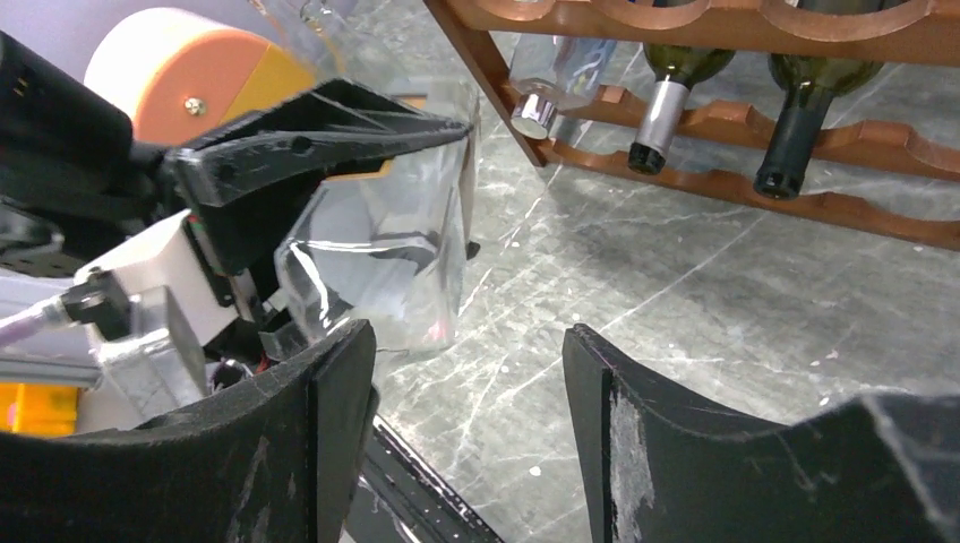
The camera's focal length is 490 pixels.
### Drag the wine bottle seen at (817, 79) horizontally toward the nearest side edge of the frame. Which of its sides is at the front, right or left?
right

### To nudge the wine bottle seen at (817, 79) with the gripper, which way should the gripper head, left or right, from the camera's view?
right

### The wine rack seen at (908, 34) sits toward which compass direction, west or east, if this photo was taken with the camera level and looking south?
west

